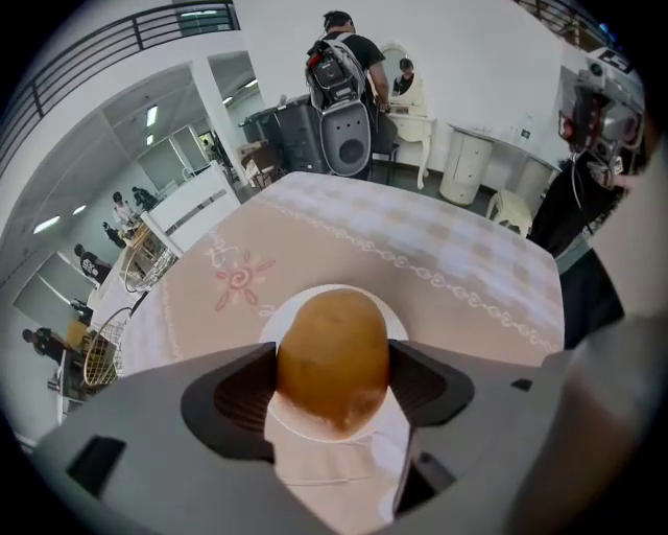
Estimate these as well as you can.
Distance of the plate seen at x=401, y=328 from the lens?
14 centimeters
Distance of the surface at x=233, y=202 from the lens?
58 centimeters
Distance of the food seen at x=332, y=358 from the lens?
6 centimeters
